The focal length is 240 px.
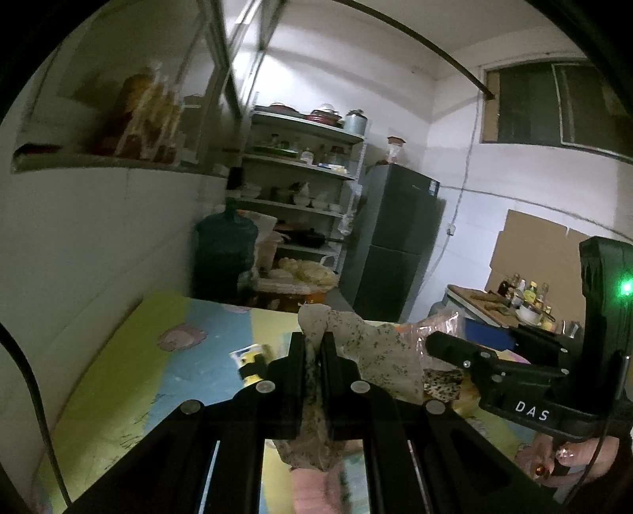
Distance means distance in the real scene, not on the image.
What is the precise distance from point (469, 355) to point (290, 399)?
0.390 feet

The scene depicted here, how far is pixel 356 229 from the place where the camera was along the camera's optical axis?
2.290 meters

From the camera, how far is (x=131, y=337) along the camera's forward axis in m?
0.298

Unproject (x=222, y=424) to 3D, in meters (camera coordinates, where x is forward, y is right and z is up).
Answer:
(0.061, -0.028, -0.046)

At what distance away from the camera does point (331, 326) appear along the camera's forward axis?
0.128 m

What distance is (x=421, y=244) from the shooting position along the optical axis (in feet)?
6.979

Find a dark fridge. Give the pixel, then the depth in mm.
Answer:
(399, 237), 2034 mm

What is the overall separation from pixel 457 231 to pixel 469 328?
213.3 cm

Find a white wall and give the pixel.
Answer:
(99, 237)

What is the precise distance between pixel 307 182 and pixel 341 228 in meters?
0.546

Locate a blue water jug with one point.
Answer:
(225, 249)

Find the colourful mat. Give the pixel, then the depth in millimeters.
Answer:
(130, 375), 231 millimeters

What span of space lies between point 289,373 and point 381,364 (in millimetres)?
56

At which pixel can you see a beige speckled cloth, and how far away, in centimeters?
(368, 348), 12.5 centimeters

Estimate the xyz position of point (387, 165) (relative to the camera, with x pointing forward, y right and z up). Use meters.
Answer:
(1.790, 0.612, 0.901)

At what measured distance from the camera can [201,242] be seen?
91.6cm

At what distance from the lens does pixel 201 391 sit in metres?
0.255

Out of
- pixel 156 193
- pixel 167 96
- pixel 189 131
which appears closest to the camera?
pixel 167 96

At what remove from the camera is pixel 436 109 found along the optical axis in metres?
2.089

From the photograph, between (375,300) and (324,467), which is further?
(375,300)

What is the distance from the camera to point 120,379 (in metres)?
0.218

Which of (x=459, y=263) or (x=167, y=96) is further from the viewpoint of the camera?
(x=459, y=263)
